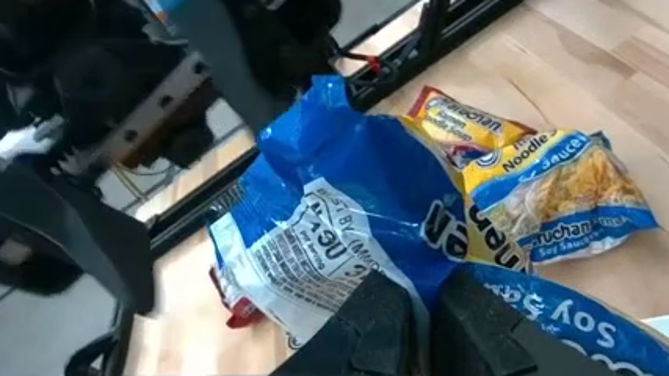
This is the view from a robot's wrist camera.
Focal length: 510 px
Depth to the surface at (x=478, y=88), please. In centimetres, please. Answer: 56.0 centimetres
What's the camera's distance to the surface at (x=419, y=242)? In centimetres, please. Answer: 8.9 centimetres
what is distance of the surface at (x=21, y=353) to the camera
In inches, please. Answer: 120.1 inches
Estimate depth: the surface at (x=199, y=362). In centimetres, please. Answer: 53.4 centimetres
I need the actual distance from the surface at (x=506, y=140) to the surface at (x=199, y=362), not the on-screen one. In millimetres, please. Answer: 378 millimetres
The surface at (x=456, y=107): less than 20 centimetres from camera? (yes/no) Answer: no
